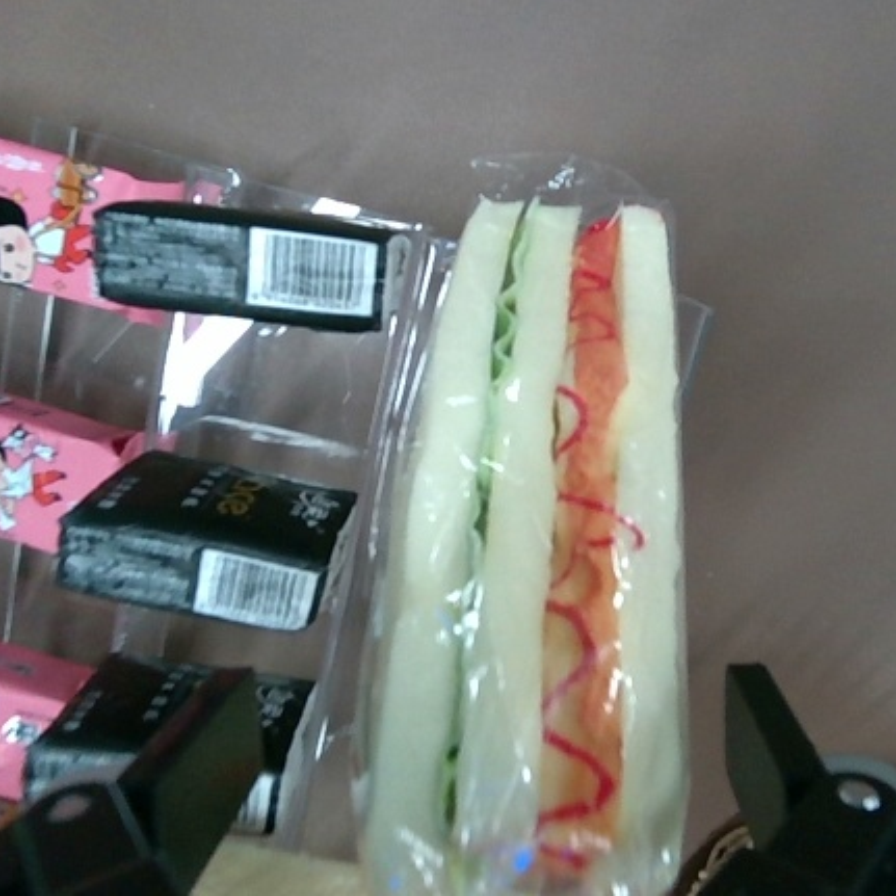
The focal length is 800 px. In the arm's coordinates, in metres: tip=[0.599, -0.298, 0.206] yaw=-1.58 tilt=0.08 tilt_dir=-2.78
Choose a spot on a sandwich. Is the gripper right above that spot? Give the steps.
Sandwich: pixel (547, 545)
Where the gripper would land: (499, 673)
Offset right in the picture ≈ 0.010 m
Offset up in the picture ≈ 0.027 m
Picture right, in the arm's axes = (cos(yaw), sin(yaw)) = (cos(-1.58), sin(-1.58)) = (-0.009, -1.000)
Picture up, in the arm's axes = (-sin(yaw), cos(yaw)) = (1.000, -0.009)
Move = offset right × picture right + offset up × picture up = 0.010 × (-0.009, -1.000) + 0.027 × (1.000, -0.009) = (0.027, -0.010) m
Goal = tip + move = (0.599, -0.298) + (0.027, -0.010) = (0.626, -0.308) m
Length of the move = √(0.027² + (-0.010)²) = 0.029 m
Lined up (within 0.02 m)? 0.029 ≥ 0.02, so no
